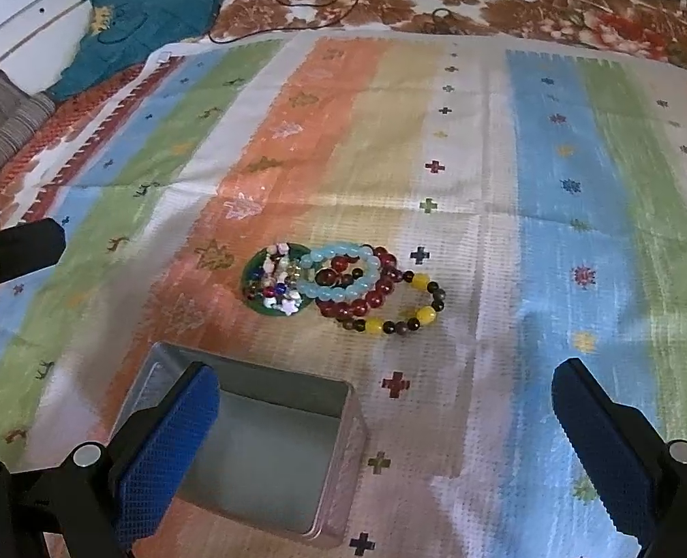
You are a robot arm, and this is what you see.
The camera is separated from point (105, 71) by 74.4 cm.
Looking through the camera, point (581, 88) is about 47.9 cm away.
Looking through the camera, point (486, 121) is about 44.7 cm away.
